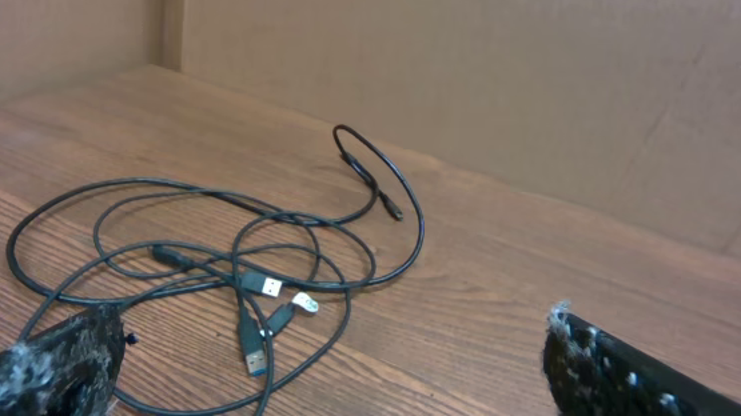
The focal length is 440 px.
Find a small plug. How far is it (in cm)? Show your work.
Pixel: (257, 283)
Endpoints: (241, 277), (279, 291)
Size in the image = √((279 - 241)² + (291 - 277)²) = 40 px
Real size ≈ 3.1 cm
Distance = focal length · real size / size in the image = 440 · 3.1 / 40 = 34.1 cm
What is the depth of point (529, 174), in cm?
59.3
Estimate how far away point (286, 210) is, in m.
0.44
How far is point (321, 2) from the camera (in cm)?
60.0
